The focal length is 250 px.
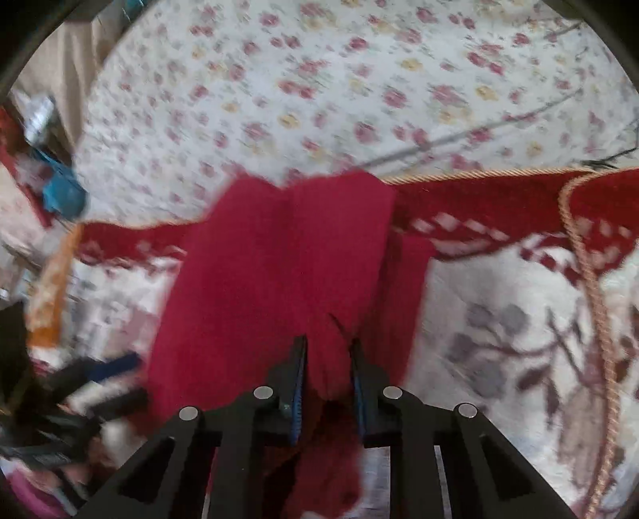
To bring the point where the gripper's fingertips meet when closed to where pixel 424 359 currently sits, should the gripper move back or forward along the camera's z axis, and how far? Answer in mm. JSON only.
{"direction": "forward", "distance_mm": 25}

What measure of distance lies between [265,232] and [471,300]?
16.4cm

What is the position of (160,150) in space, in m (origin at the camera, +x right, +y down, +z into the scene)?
(-0.324, -0.266, 0.361)

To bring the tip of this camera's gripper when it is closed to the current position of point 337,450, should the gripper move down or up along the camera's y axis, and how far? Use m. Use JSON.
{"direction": "down", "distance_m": 0.059}

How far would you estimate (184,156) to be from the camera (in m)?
0.347

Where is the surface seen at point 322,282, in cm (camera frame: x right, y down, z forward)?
(0.1, 0.0, 13.2)

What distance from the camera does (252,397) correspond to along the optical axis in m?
0.081

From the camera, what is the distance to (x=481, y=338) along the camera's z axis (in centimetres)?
14.8

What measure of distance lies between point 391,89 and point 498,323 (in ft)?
0.918

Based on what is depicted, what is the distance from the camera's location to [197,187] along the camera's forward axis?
377 mm

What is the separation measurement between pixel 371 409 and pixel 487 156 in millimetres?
314

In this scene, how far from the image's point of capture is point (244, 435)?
6.2 cm

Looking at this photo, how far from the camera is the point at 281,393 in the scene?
83 millimetres

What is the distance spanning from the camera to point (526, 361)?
0.409 ft

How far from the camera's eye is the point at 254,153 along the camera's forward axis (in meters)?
0.315

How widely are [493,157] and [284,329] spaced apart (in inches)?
12.28

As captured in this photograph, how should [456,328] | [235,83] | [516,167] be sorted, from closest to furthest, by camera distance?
[456,328]
[516,167]
[235,83]

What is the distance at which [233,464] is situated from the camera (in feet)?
0.160

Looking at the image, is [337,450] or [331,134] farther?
[331,134]

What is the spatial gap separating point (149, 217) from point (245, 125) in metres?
0.345

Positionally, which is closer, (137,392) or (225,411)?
(225,411)

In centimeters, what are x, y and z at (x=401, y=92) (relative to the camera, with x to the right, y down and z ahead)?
(9.6, -23.1, 22.0)

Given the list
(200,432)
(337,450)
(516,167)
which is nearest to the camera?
(200,432)

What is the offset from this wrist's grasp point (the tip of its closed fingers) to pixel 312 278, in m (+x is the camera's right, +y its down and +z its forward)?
(-0.006, -0.039, 0.006)

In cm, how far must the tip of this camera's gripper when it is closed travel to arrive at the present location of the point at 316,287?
3.5

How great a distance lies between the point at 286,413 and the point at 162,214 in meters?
0.534

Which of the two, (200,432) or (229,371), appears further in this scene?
(229,371)
